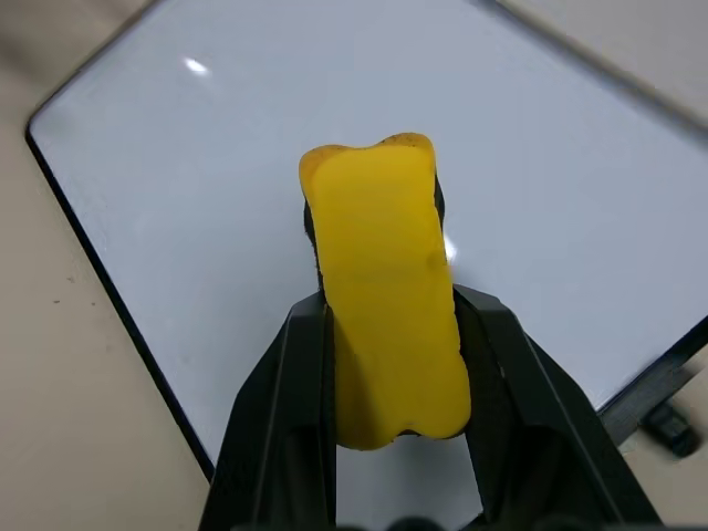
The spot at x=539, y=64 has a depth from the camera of 15 cm.
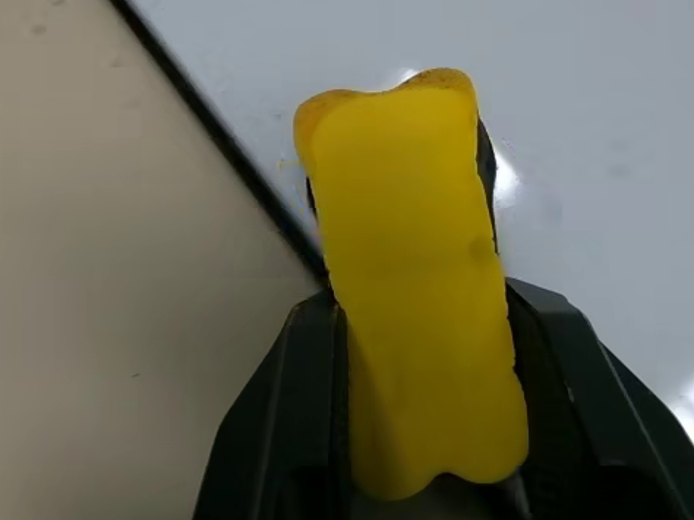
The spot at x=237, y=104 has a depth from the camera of 12 cm.
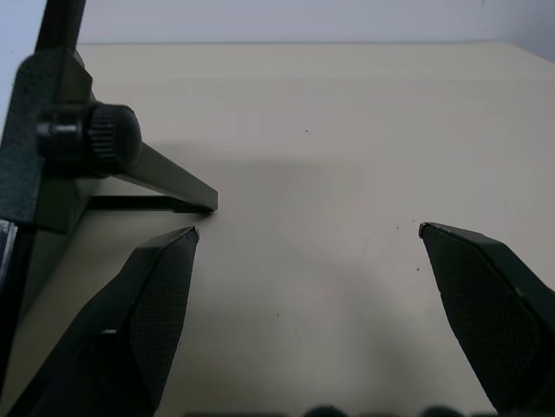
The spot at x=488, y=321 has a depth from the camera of 7 cm.
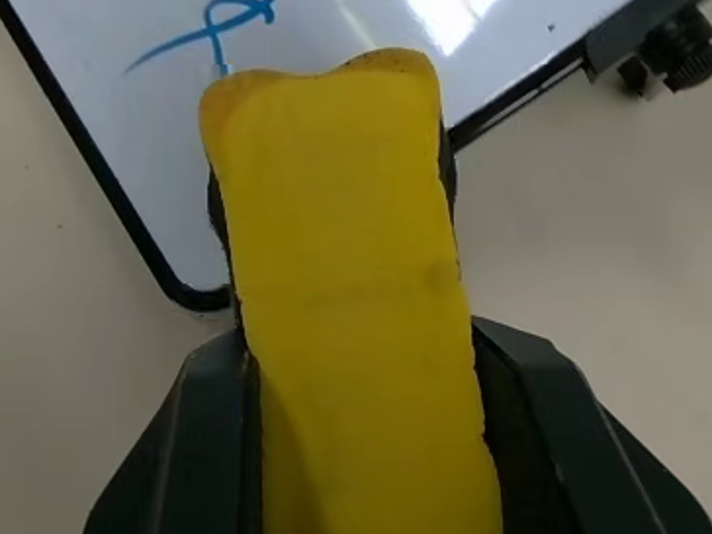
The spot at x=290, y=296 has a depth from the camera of 9 cm.
